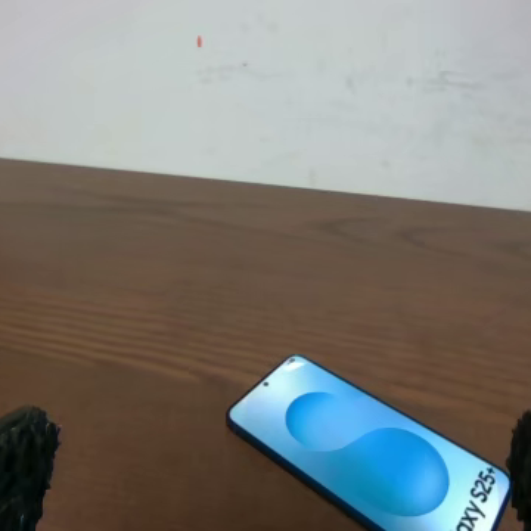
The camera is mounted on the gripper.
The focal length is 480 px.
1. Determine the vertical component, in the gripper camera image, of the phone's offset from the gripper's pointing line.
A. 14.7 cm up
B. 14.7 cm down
B
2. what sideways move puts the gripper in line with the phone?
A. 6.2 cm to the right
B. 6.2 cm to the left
A
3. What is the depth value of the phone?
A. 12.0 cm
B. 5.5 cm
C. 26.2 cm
C
